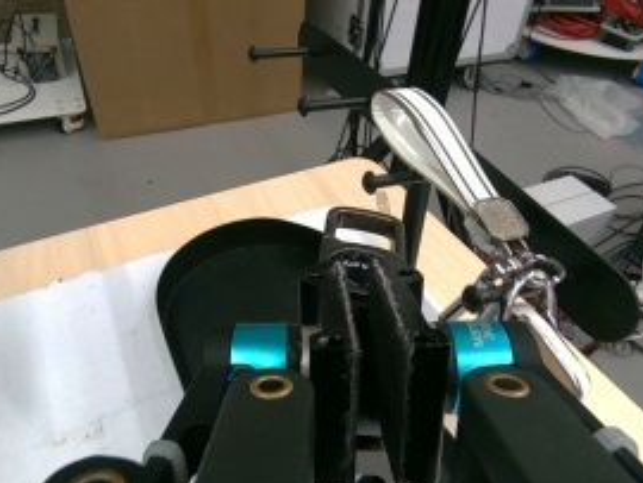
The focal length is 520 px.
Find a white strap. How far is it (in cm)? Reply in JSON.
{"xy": [437, 136], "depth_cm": 18.9}
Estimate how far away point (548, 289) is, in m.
0.157
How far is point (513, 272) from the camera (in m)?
0.158
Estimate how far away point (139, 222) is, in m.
0.499
